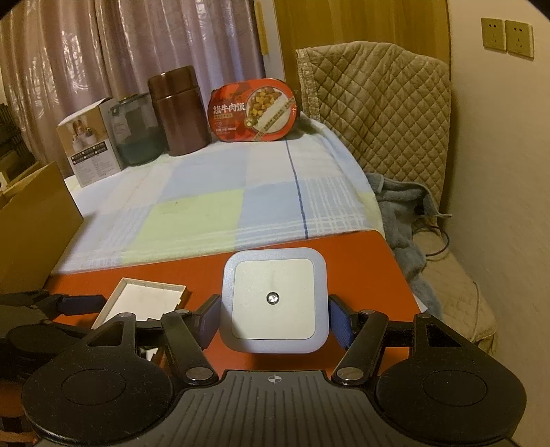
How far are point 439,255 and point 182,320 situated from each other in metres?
0.719

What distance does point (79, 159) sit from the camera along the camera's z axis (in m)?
0.473

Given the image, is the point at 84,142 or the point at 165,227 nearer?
the point at 165,227

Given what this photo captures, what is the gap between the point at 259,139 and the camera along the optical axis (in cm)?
49.5

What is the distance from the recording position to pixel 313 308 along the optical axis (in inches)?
4.95

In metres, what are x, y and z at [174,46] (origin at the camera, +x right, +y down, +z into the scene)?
(-0.521, -1.011, 1.005)

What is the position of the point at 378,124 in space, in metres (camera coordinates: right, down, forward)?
(0.253, -0.275, 0.547)

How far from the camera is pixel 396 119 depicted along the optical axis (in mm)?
537

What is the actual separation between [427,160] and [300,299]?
66.0 centimetres

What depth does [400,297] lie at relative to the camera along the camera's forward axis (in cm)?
19.2

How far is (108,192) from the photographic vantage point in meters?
0.457

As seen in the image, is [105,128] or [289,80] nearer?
[105,128]

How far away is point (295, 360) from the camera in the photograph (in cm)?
16.8

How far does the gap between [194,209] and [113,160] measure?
1.159 ft

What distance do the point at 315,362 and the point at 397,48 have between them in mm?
664

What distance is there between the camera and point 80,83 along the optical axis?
101.9 cm

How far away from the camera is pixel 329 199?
310mm

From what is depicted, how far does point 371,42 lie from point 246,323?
679 millimetres

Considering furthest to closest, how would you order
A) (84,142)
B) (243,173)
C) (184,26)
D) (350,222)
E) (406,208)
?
(184,26) → (406,208) → (84,142) → (243,173) → (350,222)

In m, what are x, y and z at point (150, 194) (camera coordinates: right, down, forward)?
(-0.211, -0.075, 0.402)

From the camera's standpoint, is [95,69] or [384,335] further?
[95,69]

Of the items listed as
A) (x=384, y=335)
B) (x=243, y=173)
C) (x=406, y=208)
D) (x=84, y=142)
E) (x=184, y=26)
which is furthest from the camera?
(x=184, y=26)

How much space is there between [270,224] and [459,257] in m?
0.716
